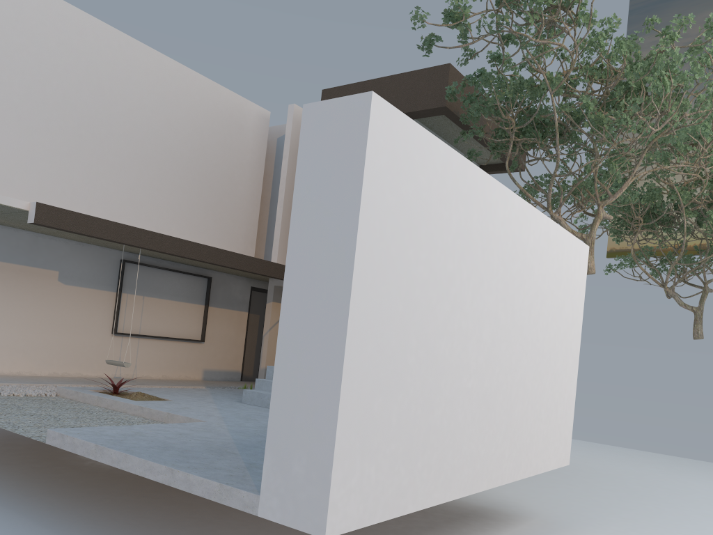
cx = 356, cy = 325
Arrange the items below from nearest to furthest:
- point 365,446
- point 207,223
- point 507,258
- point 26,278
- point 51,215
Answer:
point 365,446
point 507,258
point 51,215
point 26,278
point 207,223

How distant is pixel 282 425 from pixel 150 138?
9.00 metres

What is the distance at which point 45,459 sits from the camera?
7.05 m

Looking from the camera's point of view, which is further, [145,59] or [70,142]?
[145,59]

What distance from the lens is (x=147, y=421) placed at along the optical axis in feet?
21.3

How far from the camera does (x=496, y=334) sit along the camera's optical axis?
479 cm

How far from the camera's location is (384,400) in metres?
3.54

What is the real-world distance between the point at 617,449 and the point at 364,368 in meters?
12.2

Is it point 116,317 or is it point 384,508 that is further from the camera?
point 116,317

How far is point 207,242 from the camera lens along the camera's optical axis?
1205cm

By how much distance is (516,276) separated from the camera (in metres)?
5.04

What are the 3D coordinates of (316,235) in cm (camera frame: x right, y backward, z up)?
(-22, -339, 50)

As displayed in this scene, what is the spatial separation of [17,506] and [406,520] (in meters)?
3.50

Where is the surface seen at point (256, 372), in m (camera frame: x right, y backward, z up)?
(-2.18, -13.43, -1.02)

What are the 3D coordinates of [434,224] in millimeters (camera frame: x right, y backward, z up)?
(495, -3888, 638)

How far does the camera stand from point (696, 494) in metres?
9.24

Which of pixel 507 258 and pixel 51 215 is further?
pixel 51 215

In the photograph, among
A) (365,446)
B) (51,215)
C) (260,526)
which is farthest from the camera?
(51,215)

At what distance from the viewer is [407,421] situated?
3770mm

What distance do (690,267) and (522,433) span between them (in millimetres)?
11260

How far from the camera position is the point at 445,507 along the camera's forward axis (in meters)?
6.77

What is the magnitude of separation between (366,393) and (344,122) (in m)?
1.49

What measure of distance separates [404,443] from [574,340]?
11.2 ft
